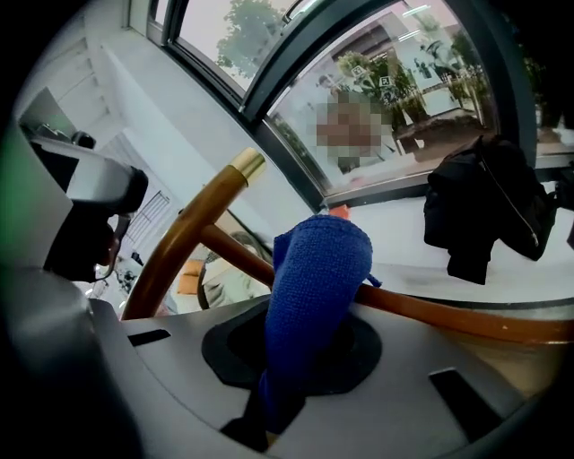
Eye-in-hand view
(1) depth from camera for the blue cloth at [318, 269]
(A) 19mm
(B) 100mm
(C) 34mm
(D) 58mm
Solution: D
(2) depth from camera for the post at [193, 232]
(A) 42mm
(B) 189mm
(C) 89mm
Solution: C
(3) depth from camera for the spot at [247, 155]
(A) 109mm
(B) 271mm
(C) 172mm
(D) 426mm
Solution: A
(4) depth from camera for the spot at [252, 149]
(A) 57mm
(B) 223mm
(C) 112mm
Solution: C
